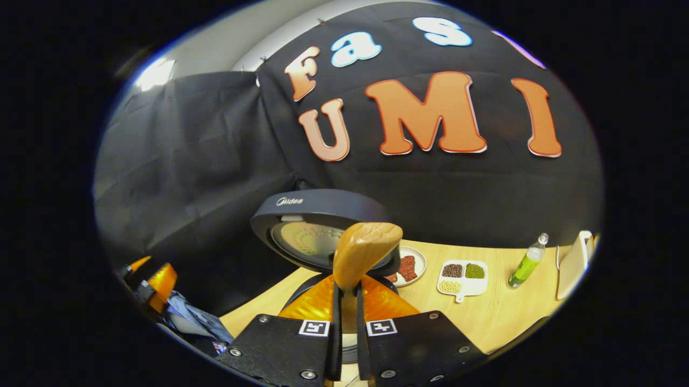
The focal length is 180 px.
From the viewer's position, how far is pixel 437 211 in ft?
1.858

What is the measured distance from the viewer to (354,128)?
2.047 feet

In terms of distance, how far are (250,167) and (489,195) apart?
1062 mm

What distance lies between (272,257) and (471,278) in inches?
38.85

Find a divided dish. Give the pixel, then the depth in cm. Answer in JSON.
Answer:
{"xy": [463, 277], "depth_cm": 35.7}

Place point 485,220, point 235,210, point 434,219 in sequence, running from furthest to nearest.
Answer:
point 235,210
point 434,219
point 485,220

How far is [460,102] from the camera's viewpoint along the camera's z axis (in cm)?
35.5

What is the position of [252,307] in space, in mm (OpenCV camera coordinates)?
(-317, 422, 401)

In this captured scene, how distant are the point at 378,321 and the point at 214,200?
0.965 meters

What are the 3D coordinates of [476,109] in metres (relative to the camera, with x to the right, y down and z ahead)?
(0.391, -0.300, 0.335)

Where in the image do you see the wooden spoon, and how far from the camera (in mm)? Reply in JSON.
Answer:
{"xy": [361, 253], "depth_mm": 94}

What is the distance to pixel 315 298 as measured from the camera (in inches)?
3.74

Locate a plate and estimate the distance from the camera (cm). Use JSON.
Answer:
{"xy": [411, 266], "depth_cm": 47.7}

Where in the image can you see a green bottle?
[526,262]

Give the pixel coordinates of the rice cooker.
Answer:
(317, 226)

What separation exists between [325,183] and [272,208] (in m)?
0.687

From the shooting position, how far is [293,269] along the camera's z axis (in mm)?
936

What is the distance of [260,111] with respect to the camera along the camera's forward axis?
30.58 inches

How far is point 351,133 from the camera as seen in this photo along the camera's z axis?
0.644 m

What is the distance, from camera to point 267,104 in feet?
2.410

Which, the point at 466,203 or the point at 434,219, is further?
the point at 434,219

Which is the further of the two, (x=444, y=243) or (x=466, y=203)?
(x=444, y=243)
